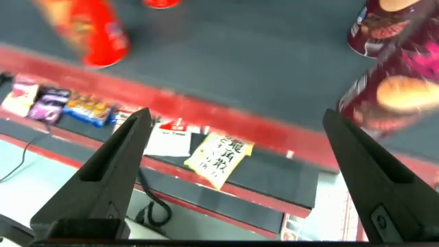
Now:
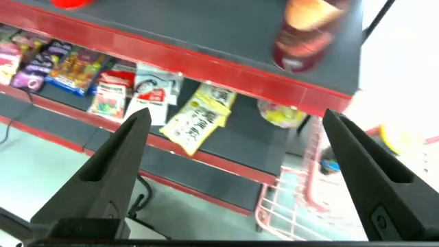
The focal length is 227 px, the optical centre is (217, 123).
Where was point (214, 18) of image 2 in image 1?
[263, 70]
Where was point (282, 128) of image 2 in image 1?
hidden
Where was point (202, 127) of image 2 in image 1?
[229, 158]
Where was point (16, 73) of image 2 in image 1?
[33, 103]
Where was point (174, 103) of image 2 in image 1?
[198, 132]
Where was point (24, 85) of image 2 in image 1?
[42, 117]
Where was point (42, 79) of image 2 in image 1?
[60, 109]
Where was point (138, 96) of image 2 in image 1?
[160, 126]
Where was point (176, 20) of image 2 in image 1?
[222, 75]
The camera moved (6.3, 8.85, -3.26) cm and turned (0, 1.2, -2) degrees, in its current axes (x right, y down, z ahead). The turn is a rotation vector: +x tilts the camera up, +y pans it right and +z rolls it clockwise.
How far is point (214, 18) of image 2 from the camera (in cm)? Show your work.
Match in image 1: (263, 70)
Lens distortion: small
Without the rotation = (263, 70) rotated by (0, -1.2, 2) degrees = (260, 72)
Disparity in y = 72 − 18 = 54 px
Pixels from centre = 72 − 123 = -51 px
Depth = (focal length × move down − pixels from centre × move ahead) / disparity = (227 × 8.85 − (-51) × (-3.26)) / 54 = (2008.95 − 166.26) / 54 = 1842.69 / 54 = 34.1 cm
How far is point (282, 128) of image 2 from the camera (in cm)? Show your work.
Match in image 1: hidden, so can't triangulate
Depth ≈ 71.9 cm
